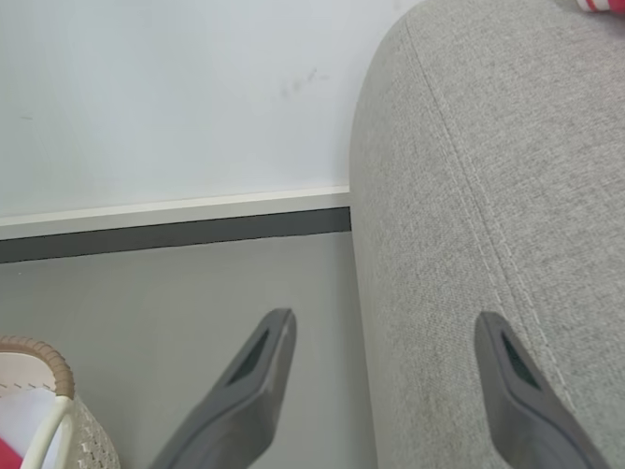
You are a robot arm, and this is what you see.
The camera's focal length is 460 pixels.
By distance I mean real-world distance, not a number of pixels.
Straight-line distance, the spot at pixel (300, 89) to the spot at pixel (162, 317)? roughly 30.5 centimeters
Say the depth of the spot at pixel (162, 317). roughly 56.2 centimeters
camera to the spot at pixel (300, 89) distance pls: roughly 50.9 centimeters
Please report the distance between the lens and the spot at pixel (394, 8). roughly 45.4 centimeters
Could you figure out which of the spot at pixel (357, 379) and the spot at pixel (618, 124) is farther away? the spot at pixel (357, 379)
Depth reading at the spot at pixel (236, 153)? roughly 56.1 centimeters
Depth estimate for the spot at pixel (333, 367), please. roughly 48.4 centimeters
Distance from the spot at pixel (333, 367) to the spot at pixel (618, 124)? roughly 39.3 centimeters
